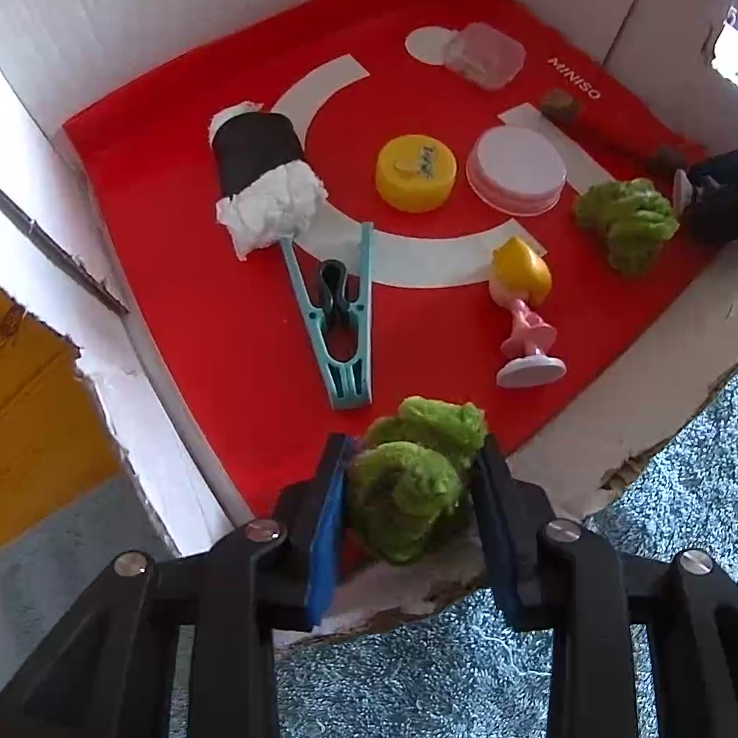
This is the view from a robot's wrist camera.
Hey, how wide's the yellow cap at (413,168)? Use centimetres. 2.9
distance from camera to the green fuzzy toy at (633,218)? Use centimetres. 14.5
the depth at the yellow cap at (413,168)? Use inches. 6.2
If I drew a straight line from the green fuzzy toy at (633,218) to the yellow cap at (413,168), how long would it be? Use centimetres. 8.1
